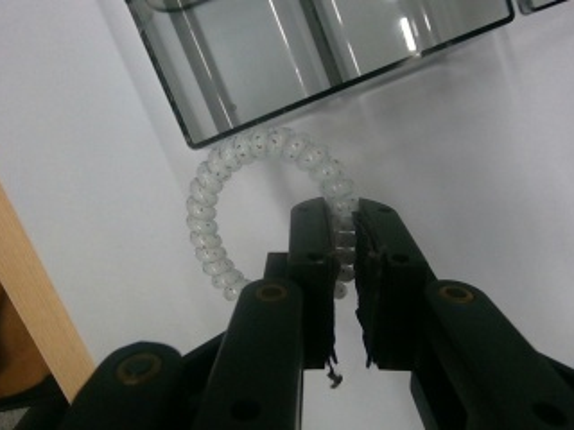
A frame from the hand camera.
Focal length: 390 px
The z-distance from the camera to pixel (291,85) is 17.6 centimetres.
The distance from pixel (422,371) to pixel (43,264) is 18.3 centimetres.
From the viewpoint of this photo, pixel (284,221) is 18.8 centimetres away.
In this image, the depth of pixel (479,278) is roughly 19.4 centimetres.
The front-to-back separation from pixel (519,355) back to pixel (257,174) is 12.8 centimetres.
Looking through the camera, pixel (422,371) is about 7.3 centimetres away.
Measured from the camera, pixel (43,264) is 18.9 centimetres away.
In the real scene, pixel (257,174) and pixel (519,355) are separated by 14.2 centimetres, point to point.
